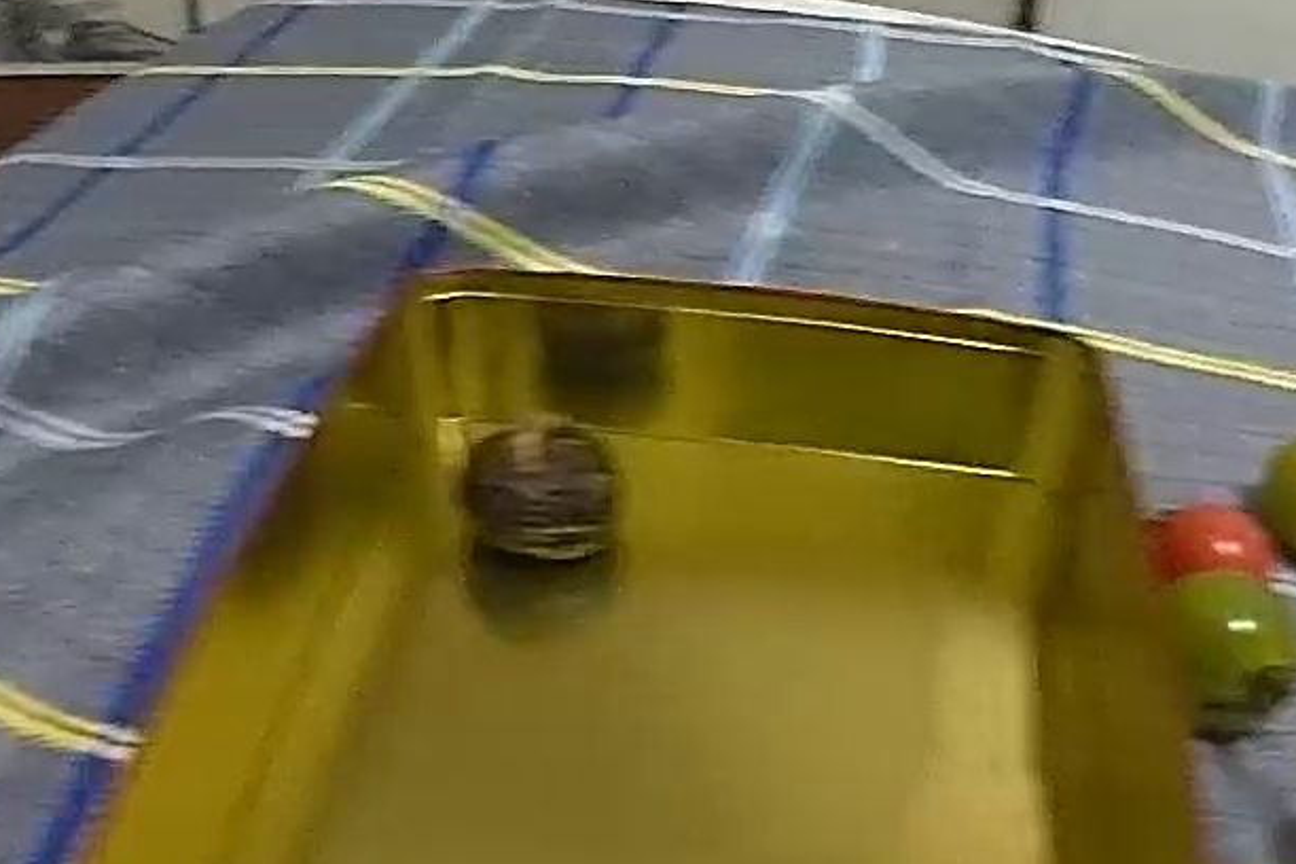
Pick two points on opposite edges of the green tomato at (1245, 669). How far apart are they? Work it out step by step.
True size: about 3.4 cm
Edge pixels: (1225, 572), (1257, 726)
Size in pixels = sqrt((1257 - 1225)^2 + (726 - 572)^2) = 157 px
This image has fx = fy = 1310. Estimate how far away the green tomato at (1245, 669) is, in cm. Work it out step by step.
Depth = focal length * true size / size in pixels = 1310 * 3.4 / 157 = 28.4 cm
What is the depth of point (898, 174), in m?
0.473
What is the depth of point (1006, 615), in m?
0.311
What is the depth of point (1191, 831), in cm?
20.6
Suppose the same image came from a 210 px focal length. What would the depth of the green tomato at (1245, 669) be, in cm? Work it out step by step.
Depth = focal length * true size / size in pixels = 210 * 3.4 / 157 = 4.5 cm
